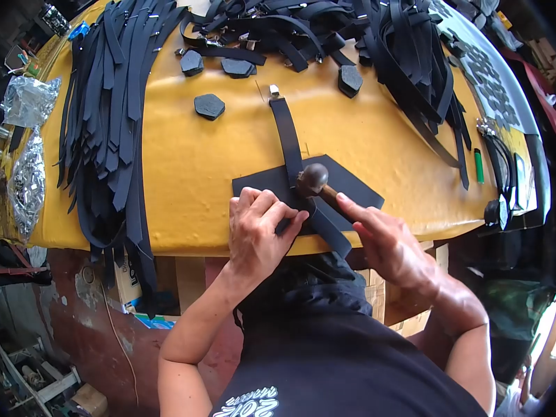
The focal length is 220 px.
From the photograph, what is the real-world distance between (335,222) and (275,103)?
20.1cm

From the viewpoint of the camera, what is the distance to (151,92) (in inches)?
11.84

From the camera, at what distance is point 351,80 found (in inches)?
11.76

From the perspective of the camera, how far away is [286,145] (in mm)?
298

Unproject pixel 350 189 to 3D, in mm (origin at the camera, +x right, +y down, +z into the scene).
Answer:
(109, -28, 309)

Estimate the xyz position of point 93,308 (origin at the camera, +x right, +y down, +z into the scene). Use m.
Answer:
(-1.283, 0.697, 0.951)

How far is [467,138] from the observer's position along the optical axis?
31.1cm

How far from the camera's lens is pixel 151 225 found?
296mm

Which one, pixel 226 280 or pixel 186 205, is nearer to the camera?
pixel 226 280

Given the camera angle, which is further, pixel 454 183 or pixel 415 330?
pixel 415 330

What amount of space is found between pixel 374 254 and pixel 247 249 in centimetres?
14.9

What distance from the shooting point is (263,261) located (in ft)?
0.823

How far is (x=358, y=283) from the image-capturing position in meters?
0.465

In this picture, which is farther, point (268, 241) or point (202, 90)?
point (202, 90)

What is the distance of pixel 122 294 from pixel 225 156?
0.957m

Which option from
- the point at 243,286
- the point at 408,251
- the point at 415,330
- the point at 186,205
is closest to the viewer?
the point at 408,251

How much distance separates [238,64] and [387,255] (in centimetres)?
36.0

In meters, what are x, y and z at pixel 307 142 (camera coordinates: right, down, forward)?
(0.045, -0.100, 0.311)

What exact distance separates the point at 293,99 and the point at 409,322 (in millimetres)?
1111

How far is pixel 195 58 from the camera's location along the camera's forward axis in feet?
0.955

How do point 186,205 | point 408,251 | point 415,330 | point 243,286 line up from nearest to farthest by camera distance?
point 408,251
point 243,286
point 186,205
point 415,330

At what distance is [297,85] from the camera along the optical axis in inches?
12.33

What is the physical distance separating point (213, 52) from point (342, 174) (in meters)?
0.323
